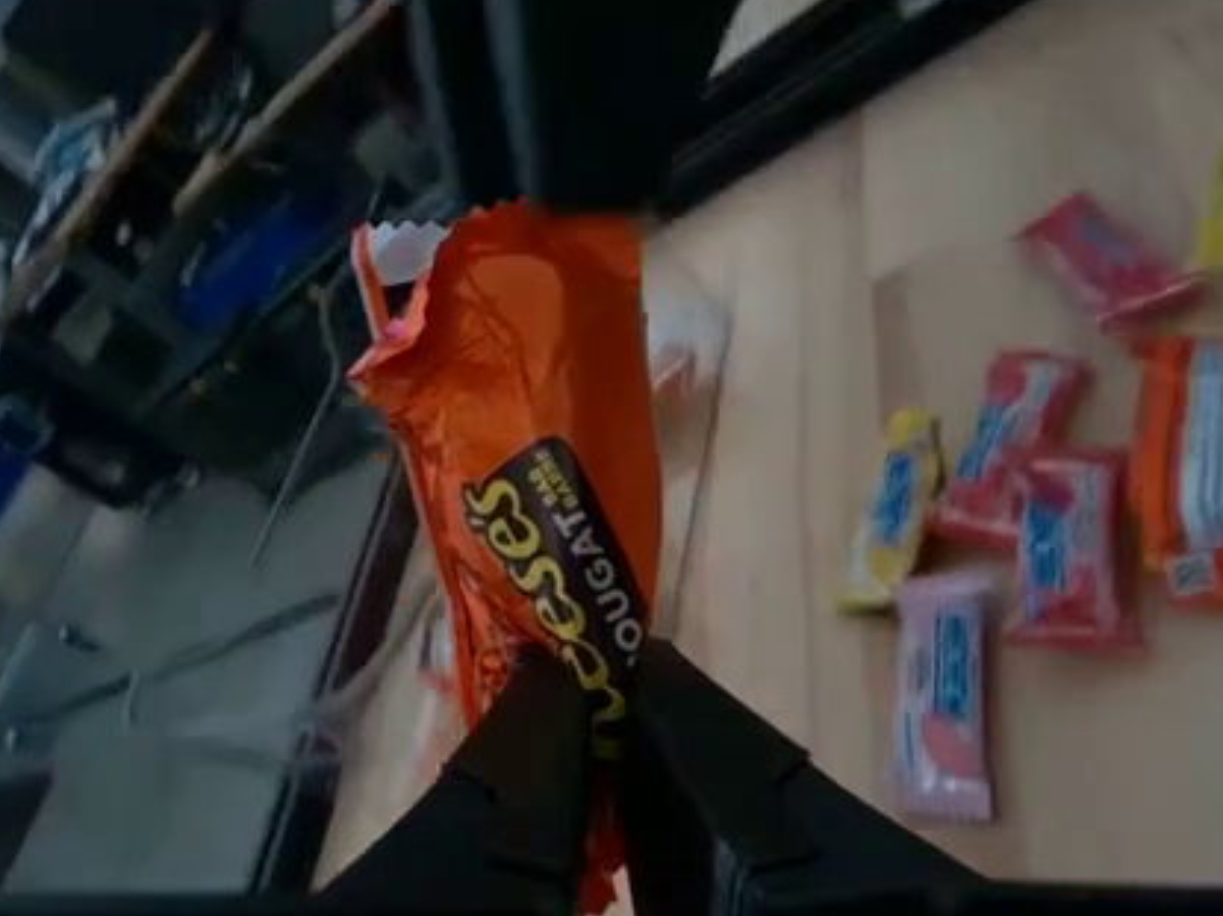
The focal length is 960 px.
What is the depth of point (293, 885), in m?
0.386
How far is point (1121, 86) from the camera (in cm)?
30.4
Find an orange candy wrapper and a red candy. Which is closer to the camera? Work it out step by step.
Orange candy wrapper: at (499, 369), depth: about 10.1 cm
Red candy: at (1077, 614), depth: about 21.3 cm
Compare the depths: 10.1 < 21.3
Answer: orange candy wrapper
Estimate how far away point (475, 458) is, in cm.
10.2
